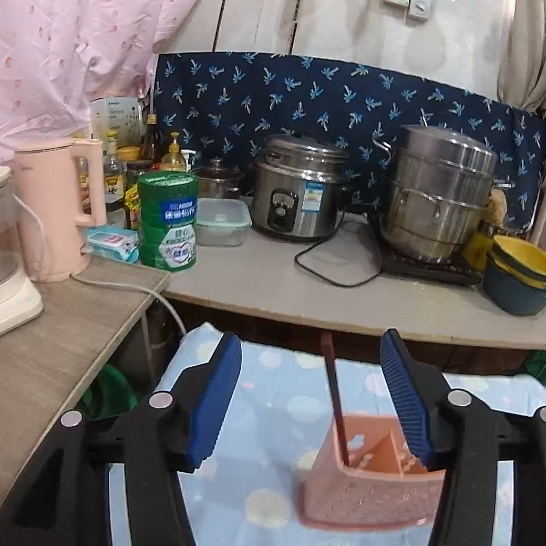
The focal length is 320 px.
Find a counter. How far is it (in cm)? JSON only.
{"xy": [256, 279], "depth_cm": 66.0}
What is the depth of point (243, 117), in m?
1.005
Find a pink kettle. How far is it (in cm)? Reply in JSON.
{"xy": [56, 210], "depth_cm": 41.8}
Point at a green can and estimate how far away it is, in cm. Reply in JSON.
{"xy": [167, 221], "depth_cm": 56.6}
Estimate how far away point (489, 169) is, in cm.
68.5
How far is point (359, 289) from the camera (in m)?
0.696
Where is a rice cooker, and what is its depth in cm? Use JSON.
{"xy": [298, 195], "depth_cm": 78.9}
